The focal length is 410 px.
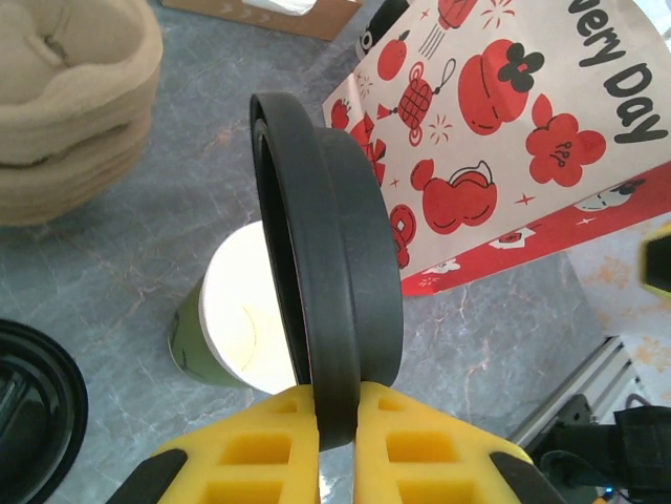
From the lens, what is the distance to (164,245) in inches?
11.41

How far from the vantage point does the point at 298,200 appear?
0.069m

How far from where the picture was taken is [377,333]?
84 millimetres

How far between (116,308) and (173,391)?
6.4cm

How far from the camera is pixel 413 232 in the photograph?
12.85 inches

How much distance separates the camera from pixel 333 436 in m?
0.078

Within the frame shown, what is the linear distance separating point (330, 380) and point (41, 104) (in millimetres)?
155

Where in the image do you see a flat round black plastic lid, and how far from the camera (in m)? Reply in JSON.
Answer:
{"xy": [336, 261], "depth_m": 0.068}

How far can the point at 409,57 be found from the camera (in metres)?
0.329

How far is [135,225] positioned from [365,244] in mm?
245

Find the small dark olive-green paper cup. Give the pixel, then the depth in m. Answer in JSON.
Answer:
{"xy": [236, 315], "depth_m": 0.298}

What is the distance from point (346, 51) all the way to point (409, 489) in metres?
0.522

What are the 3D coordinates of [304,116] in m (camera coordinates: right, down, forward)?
(-0.005, -0.027, 0.080)

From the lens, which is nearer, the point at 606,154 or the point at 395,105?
the point at 606,154

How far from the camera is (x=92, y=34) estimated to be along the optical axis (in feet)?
0.630

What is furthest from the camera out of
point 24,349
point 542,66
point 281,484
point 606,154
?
point 542,66

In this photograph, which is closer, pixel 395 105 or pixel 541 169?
pixel 541 169

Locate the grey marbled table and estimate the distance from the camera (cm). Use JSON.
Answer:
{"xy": [137, 221], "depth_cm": 28.4}

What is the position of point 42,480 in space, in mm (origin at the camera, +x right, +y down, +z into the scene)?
(-120, 95, 171)

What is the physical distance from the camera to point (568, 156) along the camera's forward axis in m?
0.236
